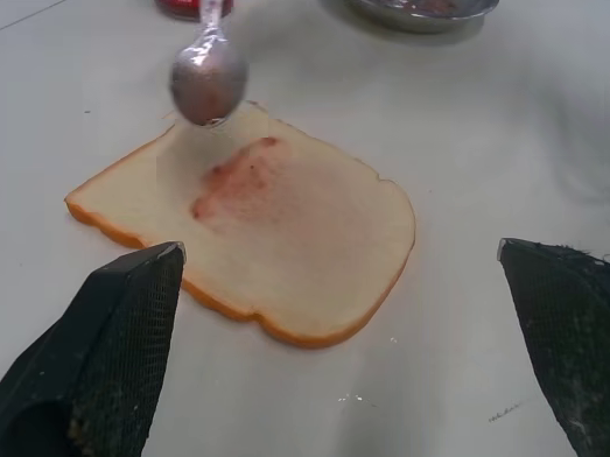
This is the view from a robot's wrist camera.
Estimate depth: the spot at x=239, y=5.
I'd say 367mm.
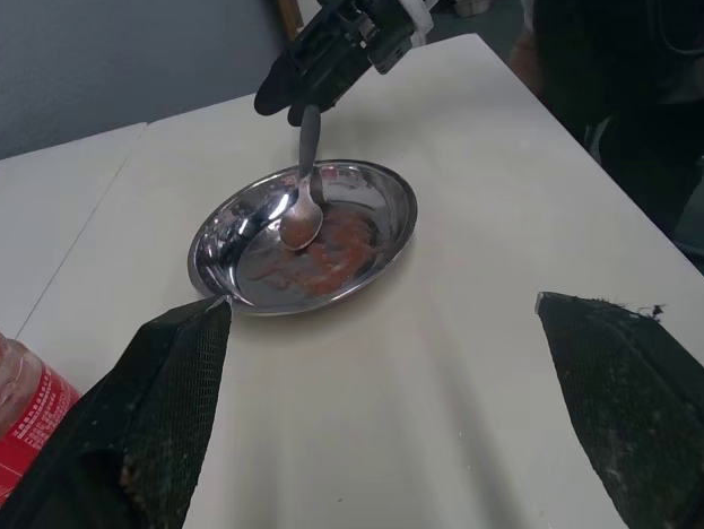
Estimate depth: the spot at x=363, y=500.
I'd say 179mm.
